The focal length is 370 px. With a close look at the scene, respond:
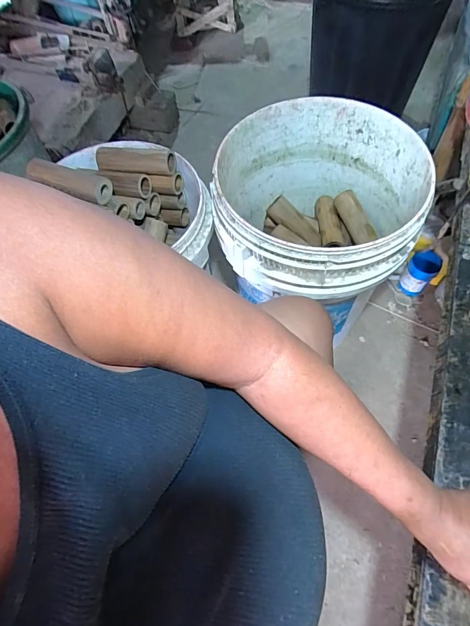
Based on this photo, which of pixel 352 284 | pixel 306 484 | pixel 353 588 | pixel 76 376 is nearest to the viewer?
pixel 76 376

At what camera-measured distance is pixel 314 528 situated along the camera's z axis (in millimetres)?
350

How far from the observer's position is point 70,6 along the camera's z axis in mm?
1689

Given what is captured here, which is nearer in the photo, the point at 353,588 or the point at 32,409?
the point at 32,409

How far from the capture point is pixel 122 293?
0.237m

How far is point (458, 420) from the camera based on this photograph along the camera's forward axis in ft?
1.690

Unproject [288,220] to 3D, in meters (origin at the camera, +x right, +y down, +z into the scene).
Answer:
(0.136, -0.234, 0.946)

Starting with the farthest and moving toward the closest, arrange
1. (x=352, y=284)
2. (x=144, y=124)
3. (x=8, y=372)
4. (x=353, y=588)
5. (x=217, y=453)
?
(x=144, y=124)
(x=353, y=588)
(x=352, y=284)
(x=217, y=453)
(x=8, y=372)

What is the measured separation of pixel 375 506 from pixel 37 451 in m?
0.945

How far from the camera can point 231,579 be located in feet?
0.916

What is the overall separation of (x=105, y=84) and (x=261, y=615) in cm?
151.9

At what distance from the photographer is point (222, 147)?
2.475ft

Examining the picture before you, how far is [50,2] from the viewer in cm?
170.5

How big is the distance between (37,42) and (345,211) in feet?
5.312

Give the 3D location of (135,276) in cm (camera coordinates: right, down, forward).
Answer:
(-6.6, -2.4, 24.6)

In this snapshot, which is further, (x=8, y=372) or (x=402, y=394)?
(x=402, y=394)

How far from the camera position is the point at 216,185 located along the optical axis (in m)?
0.700

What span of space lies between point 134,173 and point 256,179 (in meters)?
0.298

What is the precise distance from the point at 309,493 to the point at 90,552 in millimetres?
229

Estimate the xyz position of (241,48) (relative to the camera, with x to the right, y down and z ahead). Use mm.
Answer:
(31, -1333, 1874)

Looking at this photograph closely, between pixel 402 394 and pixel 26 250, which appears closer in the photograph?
pixel 26 250

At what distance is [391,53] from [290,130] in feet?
2.195

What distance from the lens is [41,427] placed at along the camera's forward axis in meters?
0.195
